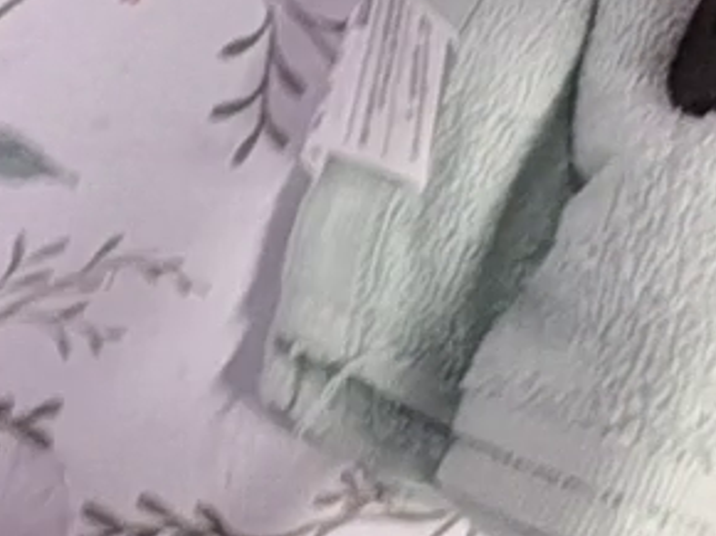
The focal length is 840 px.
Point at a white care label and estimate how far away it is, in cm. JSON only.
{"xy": [374, 122], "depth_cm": 13.9}
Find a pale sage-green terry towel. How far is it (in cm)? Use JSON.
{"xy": [549, 337], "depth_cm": 11.8}
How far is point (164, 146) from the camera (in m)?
0.14
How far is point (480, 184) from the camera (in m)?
0.14
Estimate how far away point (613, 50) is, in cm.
13.8
